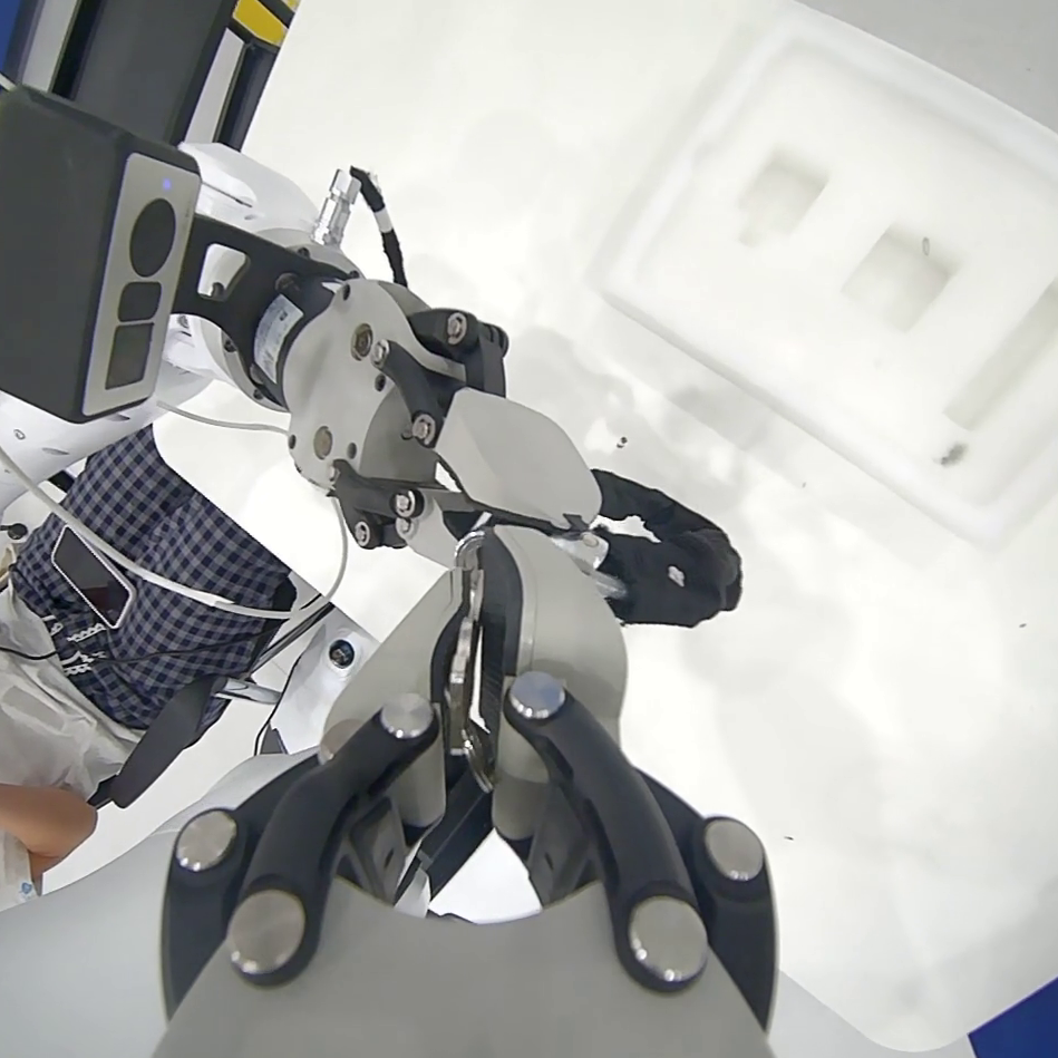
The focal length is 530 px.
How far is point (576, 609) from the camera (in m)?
0.10
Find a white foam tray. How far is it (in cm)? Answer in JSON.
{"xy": [904, 301], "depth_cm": 31.5}
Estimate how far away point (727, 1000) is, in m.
0.05
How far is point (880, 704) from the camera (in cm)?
38.9
